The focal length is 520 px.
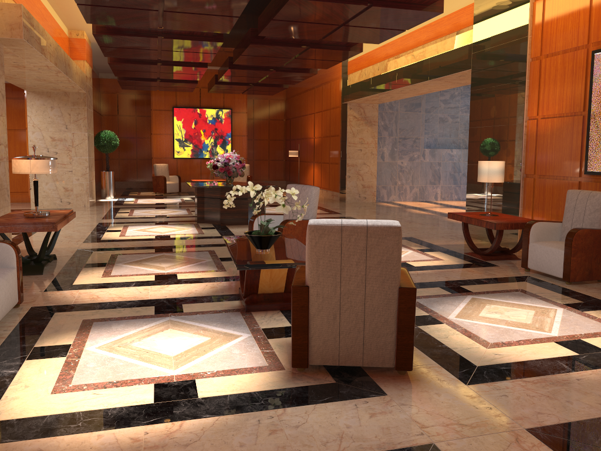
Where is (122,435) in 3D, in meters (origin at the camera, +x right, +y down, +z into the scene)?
(-0.85, 1.10, 2.48)

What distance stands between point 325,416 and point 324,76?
14308 mm

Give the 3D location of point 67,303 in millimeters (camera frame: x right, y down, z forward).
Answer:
(-2071, 877, 4628)

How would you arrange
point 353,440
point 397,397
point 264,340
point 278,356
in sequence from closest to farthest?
point 353,440, point 397,397, point 278,356, point 264,340

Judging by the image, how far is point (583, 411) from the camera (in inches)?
109

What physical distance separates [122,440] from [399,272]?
168 centimetres

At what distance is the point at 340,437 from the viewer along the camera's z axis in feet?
8.13

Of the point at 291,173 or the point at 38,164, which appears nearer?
the point at 38,164

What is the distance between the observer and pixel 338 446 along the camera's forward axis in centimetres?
241

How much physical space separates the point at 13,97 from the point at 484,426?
1391cm

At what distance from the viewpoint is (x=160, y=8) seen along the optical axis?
7149 mm

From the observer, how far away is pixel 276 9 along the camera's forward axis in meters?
7.32

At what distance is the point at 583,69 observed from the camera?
20.7ft

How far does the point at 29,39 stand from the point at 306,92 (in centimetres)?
1182

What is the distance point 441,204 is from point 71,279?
1072cm

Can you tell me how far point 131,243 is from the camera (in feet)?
25.0

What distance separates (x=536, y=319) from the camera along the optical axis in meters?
4.29

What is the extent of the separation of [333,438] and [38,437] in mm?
1393

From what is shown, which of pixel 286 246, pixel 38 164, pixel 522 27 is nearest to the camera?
pixel 286 246

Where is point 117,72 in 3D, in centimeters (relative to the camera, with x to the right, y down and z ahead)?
(-450, -324, 1277)

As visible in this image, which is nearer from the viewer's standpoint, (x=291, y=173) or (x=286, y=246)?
(x=286, y=246)

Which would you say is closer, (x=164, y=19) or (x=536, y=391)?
(x=536, y=391)

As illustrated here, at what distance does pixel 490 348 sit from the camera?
12.0 ft
